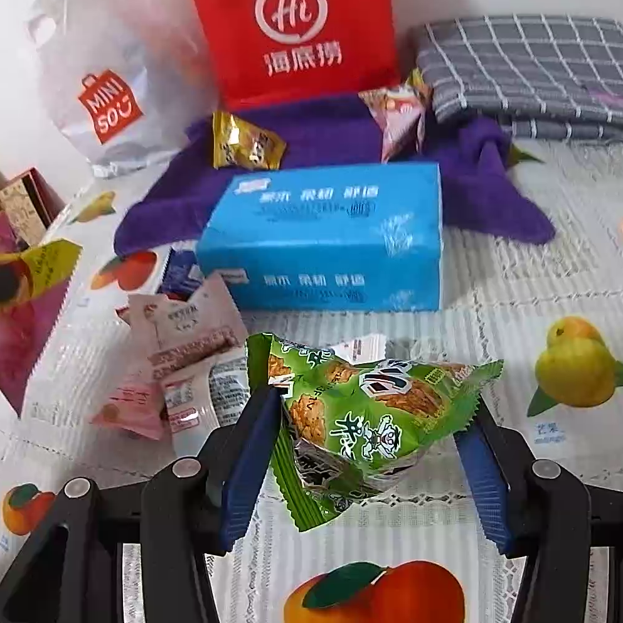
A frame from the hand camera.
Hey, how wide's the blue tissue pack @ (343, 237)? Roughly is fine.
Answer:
10 cm
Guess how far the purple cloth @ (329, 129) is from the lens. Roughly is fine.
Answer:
42 cm
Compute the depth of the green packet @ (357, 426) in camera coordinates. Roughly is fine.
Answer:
9 cm
